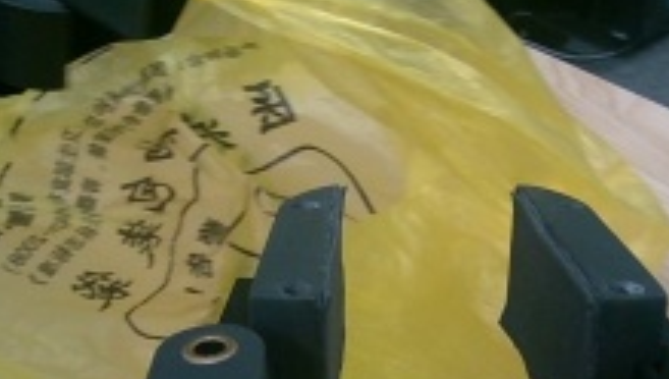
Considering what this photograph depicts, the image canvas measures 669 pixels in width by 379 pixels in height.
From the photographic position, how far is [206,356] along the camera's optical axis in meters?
0.07

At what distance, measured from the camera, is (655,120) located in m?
0.38

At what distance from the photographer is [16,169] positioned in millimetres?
186

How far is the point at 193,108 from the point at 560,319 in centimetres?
12.8

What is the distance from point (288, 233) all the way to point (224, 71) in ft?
0.34

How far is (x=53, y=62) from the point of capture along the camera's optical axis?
0.530 ft

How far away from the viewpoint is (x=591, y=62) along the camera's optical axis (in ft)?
4.72

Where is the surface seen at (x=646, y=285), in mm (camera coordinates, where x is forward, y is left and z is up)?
(74, -36, -11)

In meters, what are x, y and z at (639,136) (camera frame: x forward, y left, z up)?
(0.376, -0.178, 0.031)

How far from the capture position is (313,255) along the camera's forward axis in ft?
0.26

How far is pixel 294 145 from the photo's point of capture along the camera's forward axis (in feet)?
0.58

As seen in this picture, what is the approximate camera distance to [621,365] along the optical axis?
73 mm

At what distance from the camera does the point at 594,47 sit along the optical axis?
145.1 cm

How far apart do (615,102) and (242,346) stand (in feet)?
1.27

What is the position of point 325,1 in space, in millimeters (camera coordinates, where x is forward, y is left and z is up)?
(171, 2, 48)

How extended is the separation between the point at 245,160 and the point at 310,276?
0.11 m

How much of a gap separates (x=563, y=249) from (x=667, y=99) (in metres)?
1.41

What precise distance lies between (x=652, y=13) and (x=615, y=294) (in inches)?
58.46
